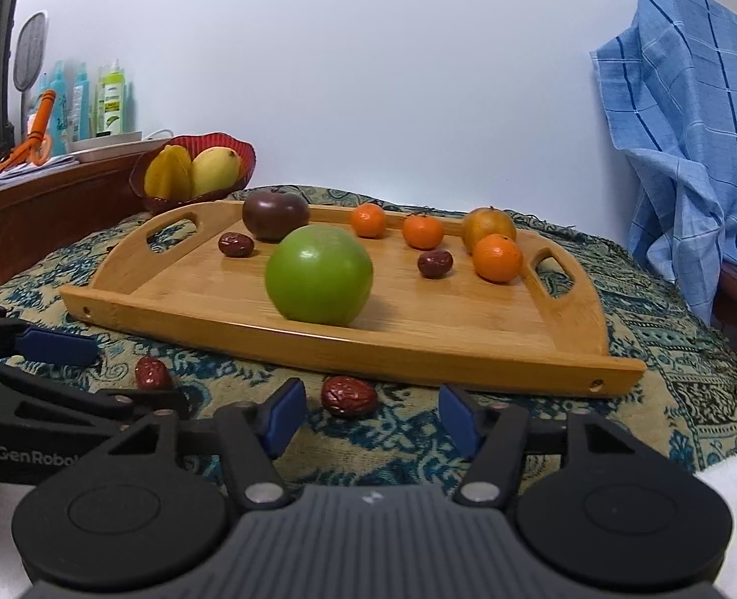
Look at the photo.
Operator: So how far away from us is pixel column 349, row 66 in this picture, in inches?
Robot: 24.4 in.
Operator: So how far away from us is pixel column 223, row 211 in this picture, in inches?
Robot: 15.2 in.
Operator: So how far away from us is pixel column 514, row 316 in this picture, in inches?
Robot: 9.5 in.
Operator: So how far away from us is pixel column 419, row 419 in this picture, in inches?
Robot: 6.7 in.
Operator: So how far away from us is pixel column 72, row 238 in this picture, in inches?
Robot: 17.5 in.
